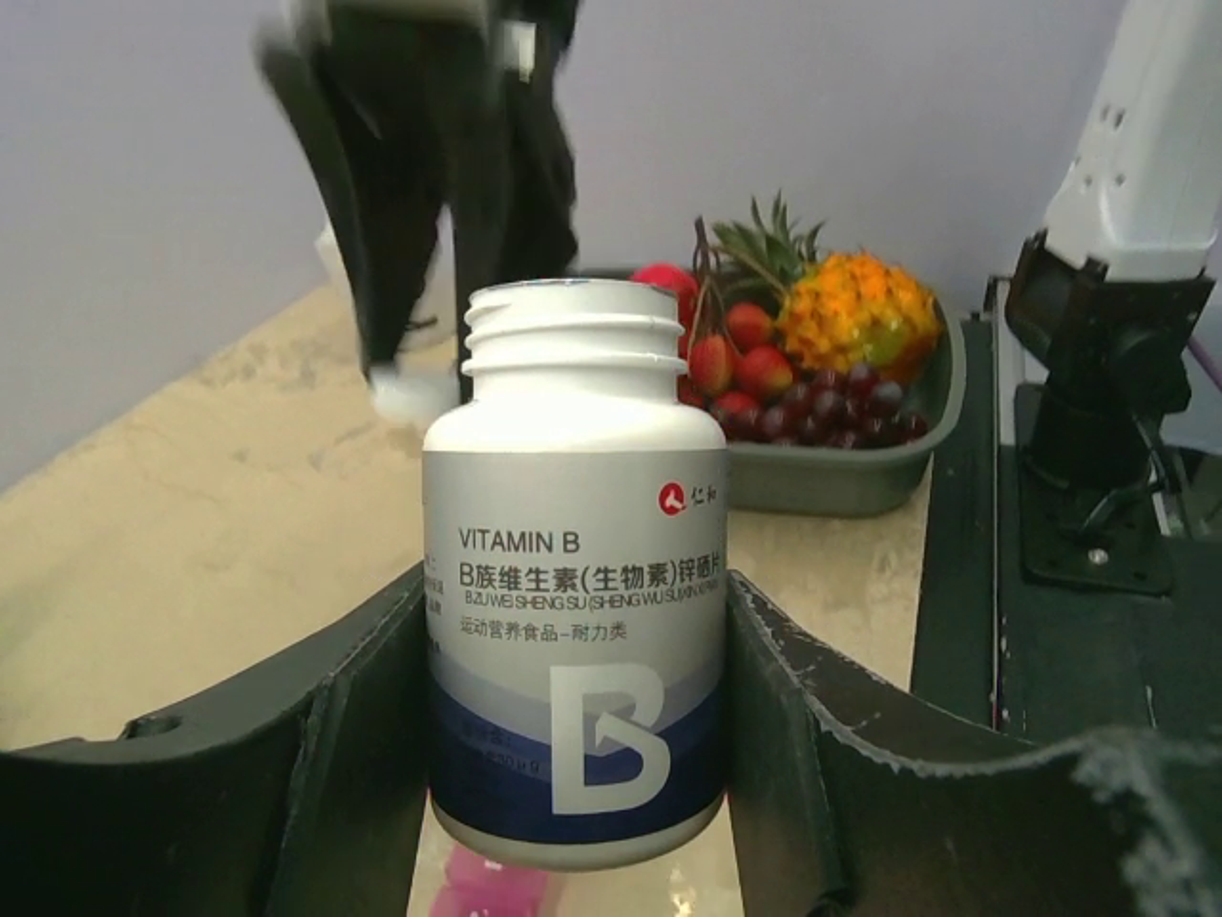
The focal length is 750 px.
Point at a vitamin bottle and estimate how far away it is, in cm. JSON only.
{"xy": [575, 486], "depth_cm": 10.1}
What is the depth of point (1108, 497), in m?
0.425
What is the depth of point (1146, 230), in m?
0.340
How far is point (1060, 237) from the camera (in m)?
0.377
